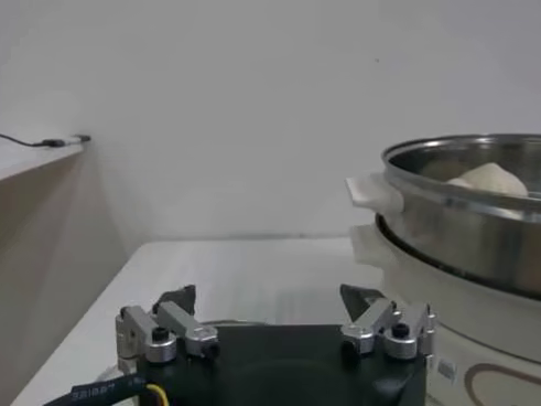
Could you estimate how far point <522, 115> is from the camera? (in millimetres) 644 mm
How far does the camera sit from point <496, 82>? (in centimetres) 62.8 cm
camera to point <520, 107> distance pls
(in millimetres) 640 mm
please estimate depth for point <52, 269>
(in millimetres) 755 mm
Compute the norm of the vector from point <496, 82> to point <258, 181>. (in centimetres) 43.9 cm
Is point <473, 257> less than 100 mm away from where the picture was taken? no
